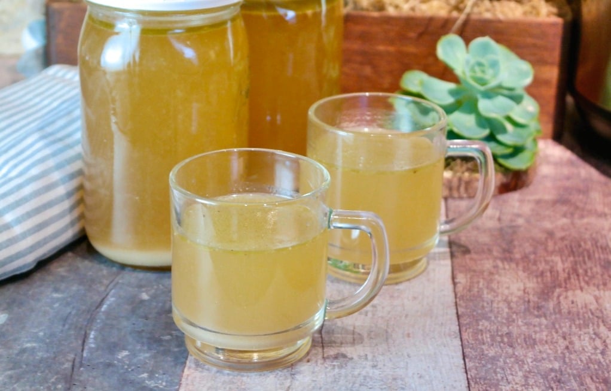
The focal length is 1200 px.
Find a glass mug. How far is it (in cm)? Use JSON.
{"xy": [257, 256], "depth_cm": 52.9}
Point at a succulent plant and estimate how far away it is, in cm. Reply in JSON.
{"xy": [483, 98], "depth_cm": 74.4}
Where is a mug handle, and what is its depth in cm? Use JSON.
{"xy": [377, 259], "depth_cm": 56.6}
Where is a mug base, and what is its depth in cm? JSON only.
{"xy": [248, 356], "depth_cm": 55.5}
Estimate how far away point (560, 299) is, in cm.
62.0
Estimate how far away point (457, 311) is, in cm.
60.7
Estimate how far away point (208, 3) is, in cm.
58.5
